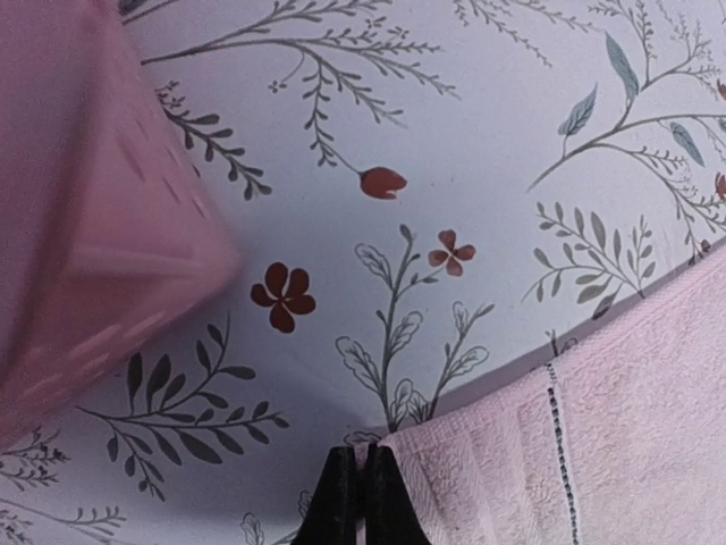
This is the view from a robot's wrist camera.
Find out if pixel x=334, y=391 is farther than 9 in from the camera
No

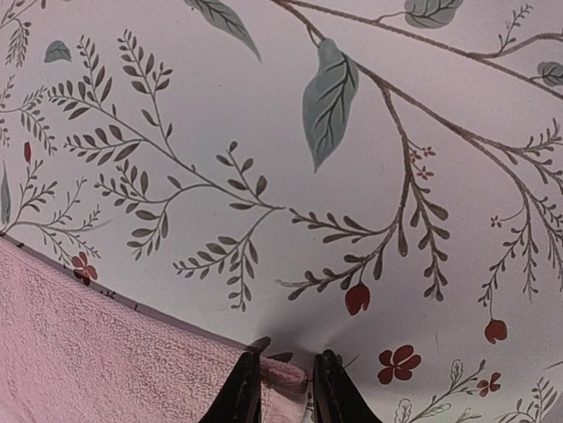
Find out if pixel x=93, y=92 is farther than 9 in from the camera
No

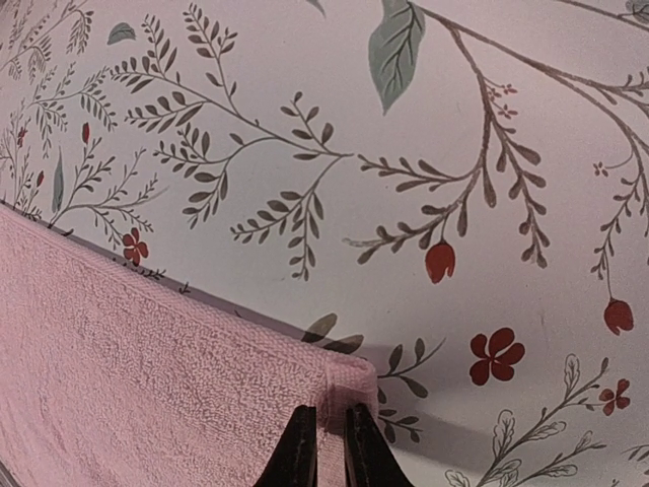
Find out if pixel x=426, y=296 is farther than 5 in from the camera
No

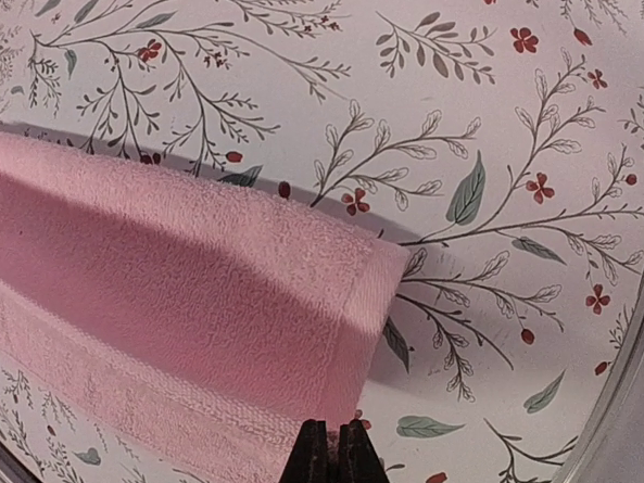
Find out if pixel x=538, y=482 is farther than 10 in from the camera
No

